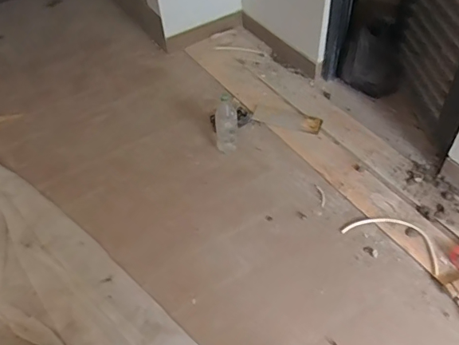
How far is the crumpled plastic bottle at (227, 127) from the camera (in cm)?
172.5
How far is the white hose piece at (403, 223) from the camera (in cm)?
153.1
